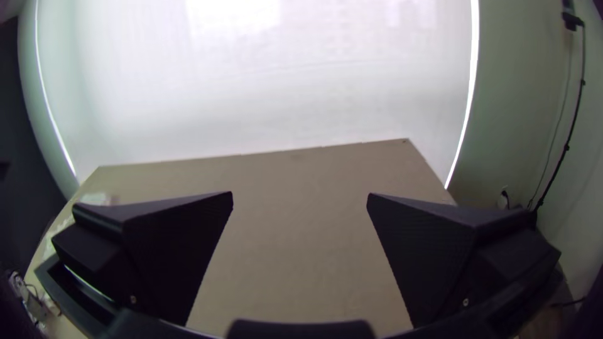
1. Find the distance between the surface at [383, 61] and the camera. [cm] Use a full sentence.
Measured from the camera, the surface at [383, 61] is 50.9 centimeters away.
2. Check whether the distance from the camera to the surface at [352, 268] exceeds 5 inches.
yes
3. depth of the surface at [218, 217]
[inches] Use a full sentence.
The camera is separated from the surface at [218, 217] by 3.5 inches.
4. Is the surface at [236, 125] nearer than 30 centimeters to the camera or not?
no
